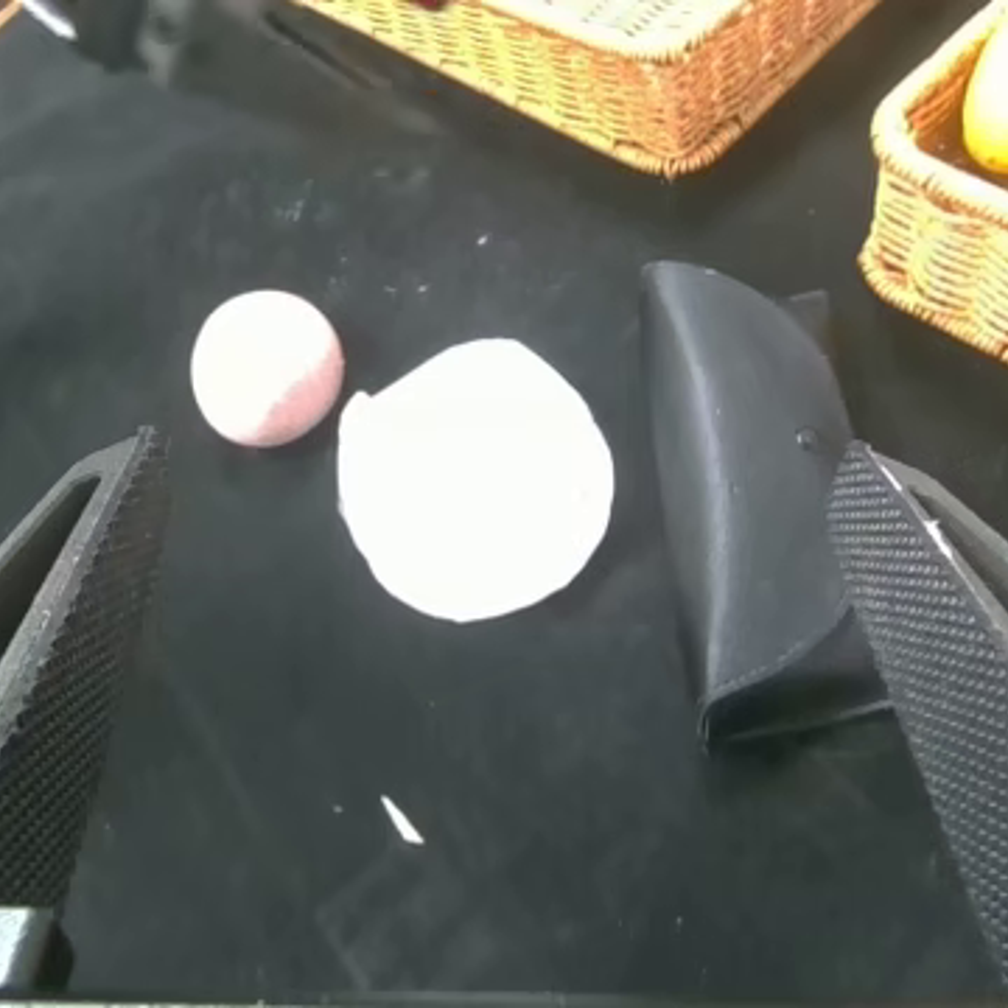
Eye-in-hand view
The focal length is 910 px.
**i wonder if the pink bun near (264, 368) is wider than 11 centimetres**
No.

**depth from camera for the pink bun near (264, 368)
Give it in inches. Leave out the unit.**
15.2

